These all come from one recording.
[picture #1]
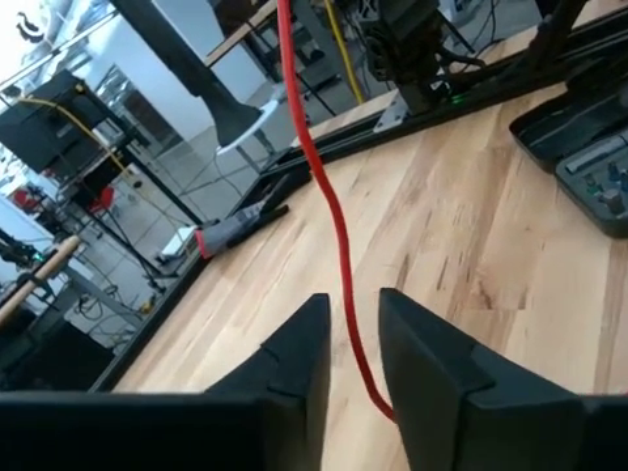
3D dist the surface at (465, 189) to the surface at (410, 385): 37.0 centimeters
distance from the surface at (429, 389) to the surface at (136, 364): 62.6 centimeters
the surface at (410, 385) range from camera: 8.1 centimeters
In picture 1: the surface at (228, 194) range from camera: 401.0 centimeters
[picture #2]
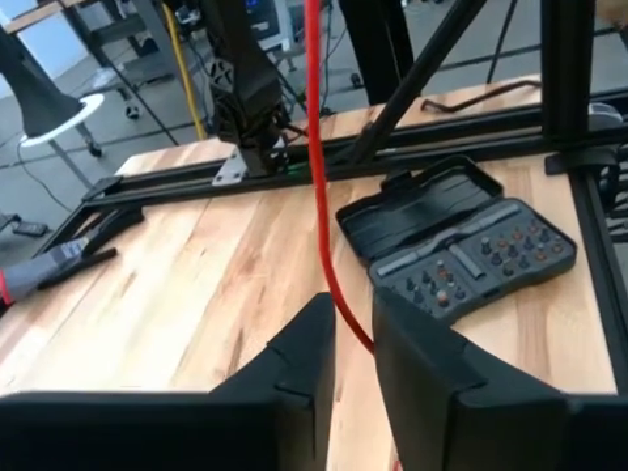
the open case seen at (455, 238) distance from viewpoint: 38.1 centimeters
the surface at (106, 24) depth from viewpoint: 328.6 centimeters
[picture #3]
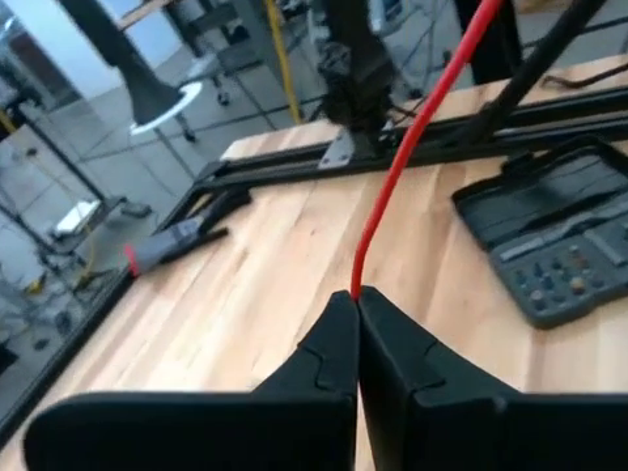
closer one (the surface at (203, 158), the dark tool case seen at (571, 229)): the dark tool case seen at (571, 229)
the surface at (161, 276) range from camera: 66.3 centimeters
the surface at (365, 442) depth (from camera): 33.3 centimeters
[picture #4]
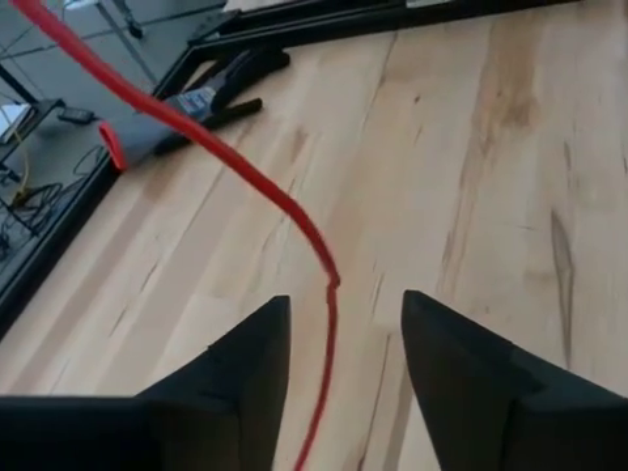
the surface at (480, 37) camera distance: 38.2 centimeters
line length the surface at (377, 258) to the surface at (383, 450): 11.7 centimeters
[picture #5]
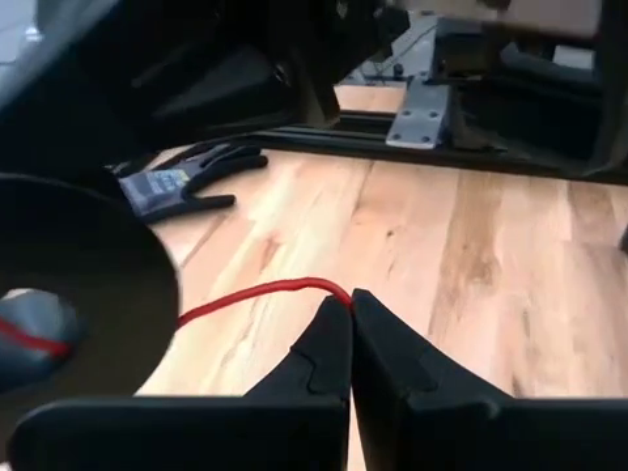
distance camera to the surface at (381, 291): 33.6 centimeters
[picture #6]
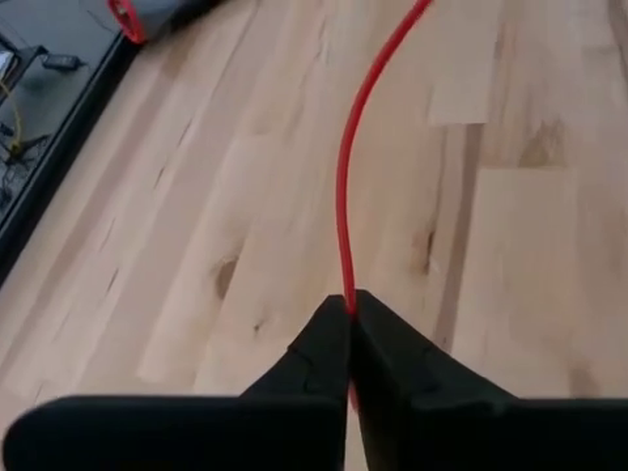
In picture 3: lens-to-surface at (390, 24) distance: 221.1 centimeters
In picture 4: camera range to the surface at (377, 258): 28.3 centimeters
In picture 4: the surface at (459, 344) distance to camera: 7.4 centimeters
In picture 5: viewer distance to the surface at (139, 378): 9.5 centimeters
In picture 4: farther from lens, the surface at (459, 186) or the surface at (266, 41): the surface at (266, 41)
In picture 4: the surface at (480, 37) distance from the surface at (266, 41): 24.7 centimeters
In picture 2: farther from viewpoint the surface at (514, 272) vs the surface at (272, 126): the surface at (272, 126)
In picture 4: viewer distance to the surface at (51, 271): 40.9 centimeters
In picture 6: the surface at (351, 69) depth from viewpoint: 30.6 centimeters
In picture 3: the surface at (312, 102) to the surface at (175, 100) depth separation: 94.0 centimeters
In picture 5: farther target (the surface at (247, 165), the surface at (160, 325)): the surface at (247, 165)
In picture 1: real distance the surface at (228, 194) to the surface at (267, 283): 358.0 centimeters
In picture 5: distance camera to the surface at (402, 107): 49.3 centimeters
